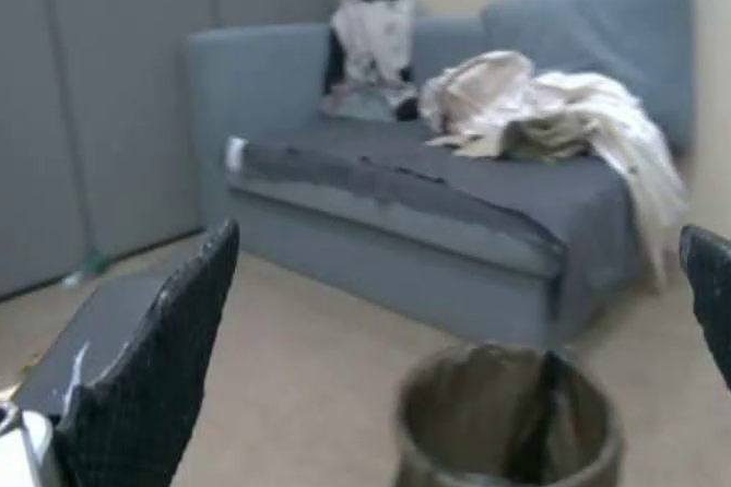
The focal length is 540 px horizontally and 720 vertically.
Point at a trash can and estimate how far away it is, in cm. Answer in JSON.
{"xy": [503, 468], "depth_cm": 72.2}
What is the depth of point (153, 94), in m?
1.860
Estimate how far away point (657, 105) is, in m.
1.483
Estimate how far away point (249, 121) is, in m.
1.941
